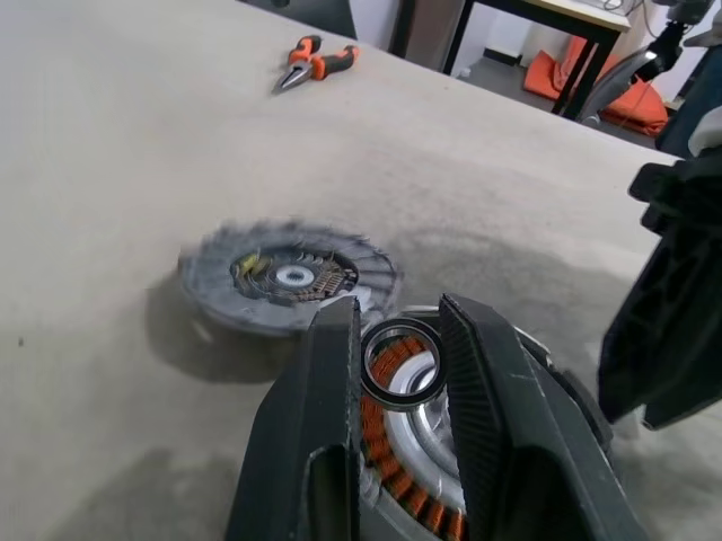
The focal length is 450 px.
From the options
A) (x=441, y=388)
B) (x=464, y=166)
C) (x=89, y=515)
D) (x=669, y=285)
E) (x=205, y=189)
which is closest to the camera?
(x=441, y=388)

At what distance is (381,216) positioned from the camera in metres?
0.268

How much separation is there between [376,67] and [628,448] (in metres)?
0.452

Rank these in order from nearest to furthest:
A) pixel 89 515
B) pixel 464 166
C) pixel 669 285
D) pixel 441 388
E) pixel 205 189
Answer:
pixel 441 388 → pixel 89 515 → pixel 669 285 → pixel 205 189 → pixel 464 166

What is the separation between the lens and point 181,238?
0.215 m

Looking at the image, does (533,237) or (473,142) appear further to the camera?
(473,142)

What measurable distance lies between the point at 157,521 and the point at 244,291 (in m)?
0.081

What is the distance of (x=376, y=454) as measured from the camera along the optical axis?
5.30 inches

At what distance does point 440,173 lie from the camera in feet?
1.091

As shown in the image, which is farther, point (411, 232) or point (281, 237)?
point (411, 232)

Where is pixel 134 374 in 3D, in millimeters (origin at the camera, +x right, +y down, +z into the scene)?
(-81, 36, 157)

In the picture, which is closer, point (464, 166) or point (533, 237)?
point (533, 237)

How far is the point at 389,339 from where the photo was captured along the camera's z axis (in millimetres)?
116

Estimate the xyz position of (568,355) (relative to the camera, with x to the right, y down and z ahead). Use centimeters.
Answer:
(10.1, 3.9, 21.5)

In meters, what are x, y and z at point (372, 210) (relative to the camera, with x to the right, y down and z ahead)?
(0.007, -0.040, 0.273)

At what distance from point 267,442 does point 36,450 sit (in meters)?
0.113

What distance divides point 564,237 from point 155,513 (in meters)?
0.281

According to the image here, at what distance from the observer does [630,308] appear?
0.531 feet

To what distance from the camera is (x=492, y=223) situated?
29.2cm

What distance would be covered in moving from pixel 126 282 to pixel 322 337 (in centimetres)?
14.4

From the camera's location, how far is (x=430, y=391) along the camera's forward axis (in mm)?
100

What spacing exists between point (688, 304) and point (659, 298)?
0.012 m

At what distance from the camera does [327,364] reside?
0.236 ft
